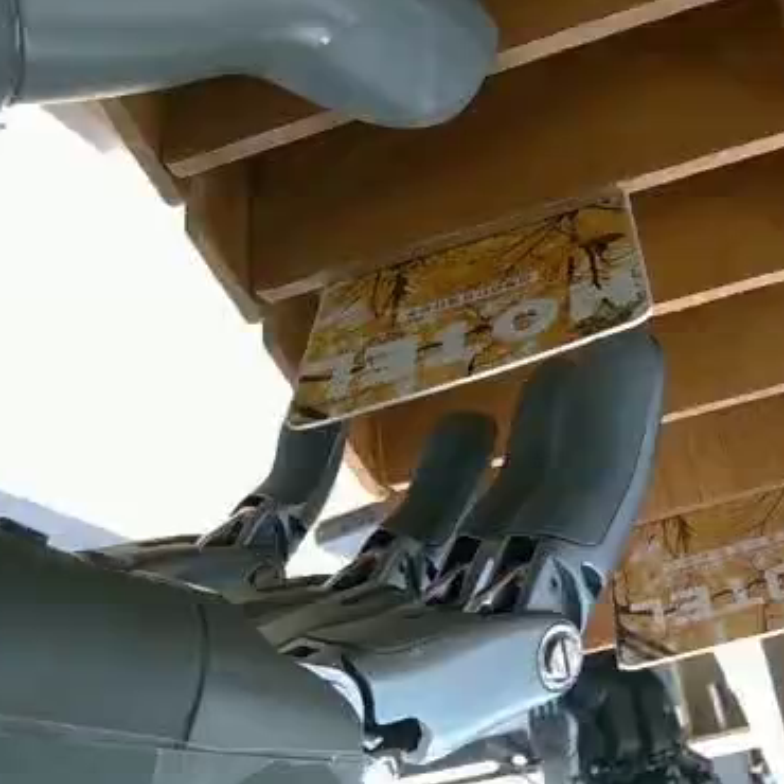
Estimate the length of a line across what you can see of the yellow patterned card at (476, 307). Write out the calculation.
Actual size ≈ 5.7 cm
Edges: (301, 363), (640, 255)
Size in the image = √((640 - 301)² + (363 - 255)²) = 356 px
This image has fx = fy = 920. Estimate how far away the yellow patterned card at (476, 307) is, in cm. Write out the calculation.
Distance = focal length × actual size / size in the image = 920 × 5.7 / 356 = 14.7 cm
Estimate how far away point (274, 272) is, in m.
0.17
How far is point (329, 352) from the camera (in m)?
0.15
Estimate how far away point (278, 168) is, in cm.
17.8
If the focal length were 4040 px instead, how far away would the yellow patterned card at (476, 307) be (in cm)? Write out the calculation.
Distance = focal length × actual size / size in the image = 4040 × 5.7 / 356 = 64.7 cm
